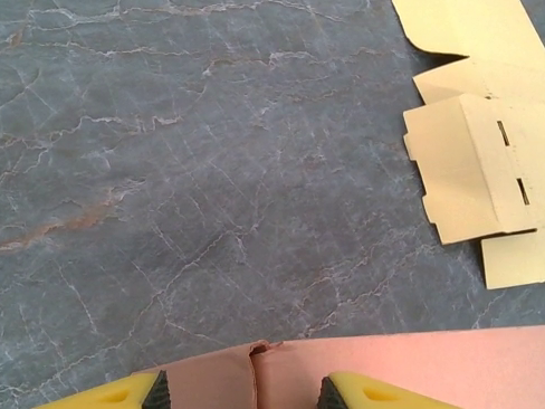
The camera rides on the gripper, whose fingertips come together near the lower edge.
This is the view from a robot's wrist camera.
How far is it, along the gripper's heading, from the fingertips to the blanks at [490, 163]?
22.0 cm
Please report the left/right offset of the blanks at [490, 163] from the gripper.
right by 16.7 cm
